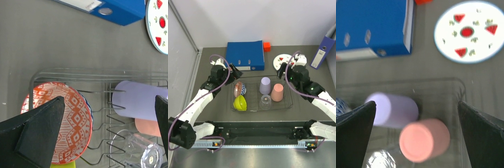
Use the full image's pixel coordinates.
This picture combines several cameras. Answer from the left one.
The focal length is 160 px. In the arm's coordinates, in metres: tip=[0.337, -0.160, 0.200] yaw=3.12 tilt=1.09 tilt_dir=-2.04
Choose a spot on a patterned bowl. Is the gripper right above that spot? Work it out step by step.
Patterned bowl: at (74, 123)
Where the gripper would land: (57, 94)
Gap right in the picture ≈ 0.026 m
Gap up in the picture ≈ -0.048 m
Picture right, in the arm's axes = (cos(yaw), sin(yaw)) = (cos(3.12), sin(3.12)) = (-1.000, 0.022)
Picture up, in the arm's axes = (-sin(yaw), cos(yaw)) = (-0.022, -1.000)
Move = gap right · picture right + gap up · picture up = 0.026 · (-1.000, 0.022) + (-0.048) · (-0.022, -1.000) = (-0.025, 0.049) m
New position = tip + move = (0.337, -0.160) + (-0.025, 0.049) = (0.312, -0.111) m
Length of the move = √((-0.025)² + 0.049²) = 0.055 m
Lined up (within 0.02 m)? 0.055 ≥ 0.02, so no
